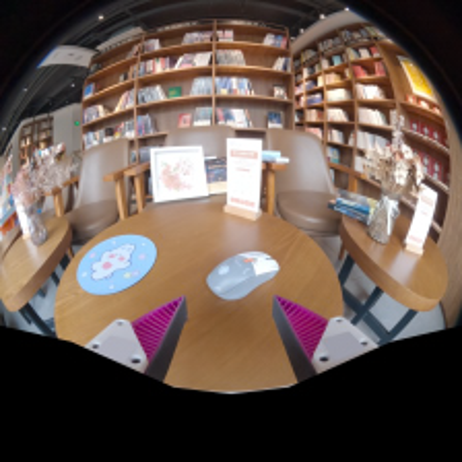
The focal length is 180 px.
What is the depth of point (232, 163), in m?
0.47
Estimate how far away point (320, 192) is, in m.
1.06
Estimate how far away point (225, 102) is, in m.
1.69
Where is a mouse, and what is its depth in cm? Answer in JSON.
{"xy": [234, 277], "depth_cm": 26.8}
